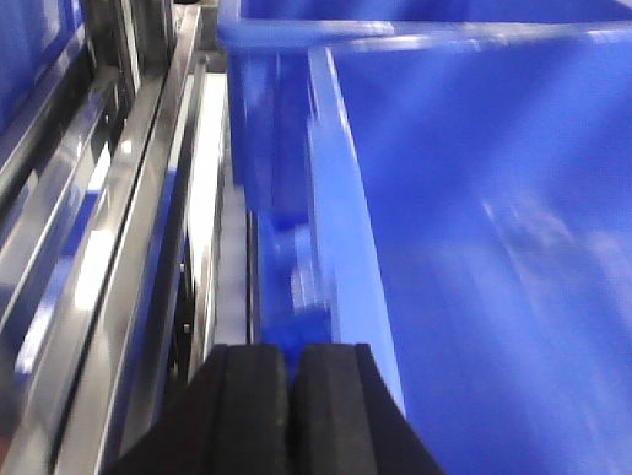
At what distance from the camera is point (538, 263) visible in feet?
1.585

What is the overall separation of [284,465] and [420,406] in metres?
0.319

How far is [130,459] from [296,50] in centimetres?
37.5

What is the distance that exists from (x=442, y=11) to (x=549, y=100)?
47.1cm

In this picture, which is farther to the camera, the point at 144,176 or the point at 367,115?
the point at 144,176

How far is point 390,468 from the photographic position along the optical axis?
82 millimetres

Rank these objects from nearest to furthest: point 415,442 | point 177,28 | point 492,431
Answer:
point 415,442 < point 492,431 < point 177,28

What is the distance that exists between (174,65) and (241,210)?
329 millimetres

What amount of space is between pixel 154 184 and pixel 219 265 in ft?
0.337

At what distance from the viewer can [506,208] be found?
0.494 metres

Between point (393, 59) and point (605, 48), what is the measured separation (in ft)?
0.462

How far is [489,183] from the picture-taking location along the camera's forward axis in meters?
0.479

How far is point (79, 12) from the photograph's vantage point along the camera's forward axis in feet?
2.571

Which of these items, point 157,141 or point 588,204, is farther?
point 157,141

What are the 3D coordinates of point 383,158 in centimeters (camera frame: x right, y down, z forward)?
(4.9, -5.8, 45.0)

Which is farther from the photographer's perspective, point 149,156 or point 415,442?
point 149,156

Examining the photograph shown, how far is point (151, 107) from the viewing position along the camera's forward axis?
696 millimetres

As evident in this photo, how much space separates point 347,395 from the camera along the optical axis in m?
0.097

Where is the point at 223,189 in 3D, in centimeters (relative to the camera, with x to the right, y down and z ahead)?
(-9.0, -4.6, 58.3)

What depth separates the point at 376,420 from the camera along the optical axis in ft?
0.301

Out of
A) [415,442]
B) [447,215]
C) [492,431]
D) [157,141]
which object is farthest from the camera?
[157,141]

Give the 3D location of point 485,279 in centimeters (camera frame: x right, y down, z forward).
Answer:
(12.6, 3.1, 46.9)

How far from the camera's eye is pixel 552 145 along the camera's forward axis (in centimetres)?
46.1
